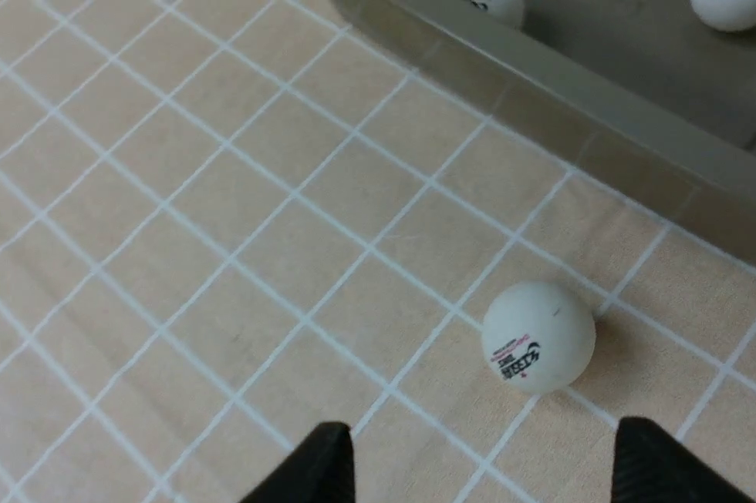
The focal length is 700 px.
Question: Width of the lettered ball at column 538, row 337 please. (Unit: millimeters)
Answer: 40mm

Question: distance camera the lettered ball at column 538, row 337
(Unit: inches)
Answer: 9.2in

